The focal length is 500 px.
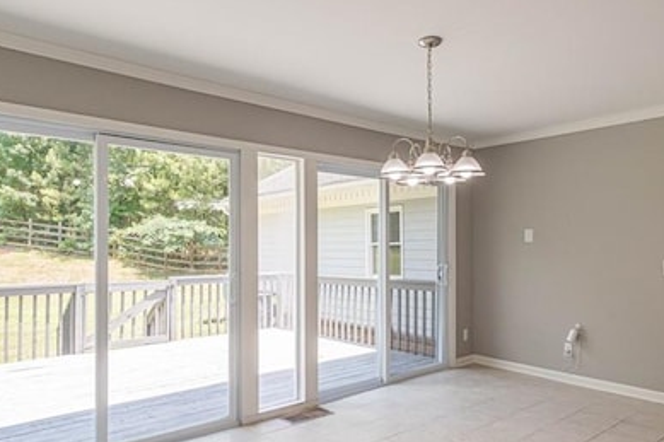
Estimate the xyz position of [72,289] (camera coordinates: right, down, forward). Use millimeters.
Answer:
(-1777, 482, 3592)

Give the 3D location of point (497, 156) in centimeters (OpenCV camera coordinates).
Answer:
(188, -72, 557)

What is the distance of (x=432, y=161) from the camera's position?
2784 millimetres

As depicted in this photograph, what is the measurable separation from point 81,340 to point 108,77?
5.89 feet

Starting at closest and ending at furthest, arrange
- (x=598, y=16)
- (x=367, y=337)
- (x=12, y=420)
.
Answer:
(x=598, y=16) → (x=12, y=420) → (x=367, y=337)

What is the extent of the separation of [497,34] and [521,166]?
2676 millimetres

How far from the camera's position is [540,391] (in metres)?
4.49

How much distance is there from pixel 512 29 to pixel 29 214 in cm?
313

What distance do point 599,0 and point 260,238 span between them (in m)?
2.82

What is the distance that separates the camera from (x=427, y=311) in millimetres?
5736

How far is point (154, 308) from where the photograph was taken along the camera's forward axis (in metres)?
3.70

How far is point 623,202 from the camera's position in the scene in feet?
14.7

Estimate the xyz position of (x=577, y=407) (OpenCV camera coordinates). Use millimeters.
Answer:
(2102, 1590, 4038)

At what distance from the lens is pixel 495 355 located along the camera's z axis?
5.47 meters

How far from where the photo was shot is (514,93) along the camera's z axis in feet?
13.1

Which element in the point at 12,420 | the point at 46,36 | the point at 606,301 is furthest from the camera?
the point at 606,301

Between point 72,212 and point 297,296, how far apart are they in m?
1.81

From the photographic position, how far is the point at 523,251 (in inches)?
207

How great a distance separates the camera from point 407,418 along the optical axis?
3.88 meters

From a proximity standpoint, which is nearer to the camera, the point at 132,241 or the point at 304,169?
the point at 132,241

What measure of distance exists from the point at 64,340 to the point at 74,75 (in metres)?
1.79

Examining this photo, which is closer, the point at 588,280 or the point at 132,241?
the point at 132,241
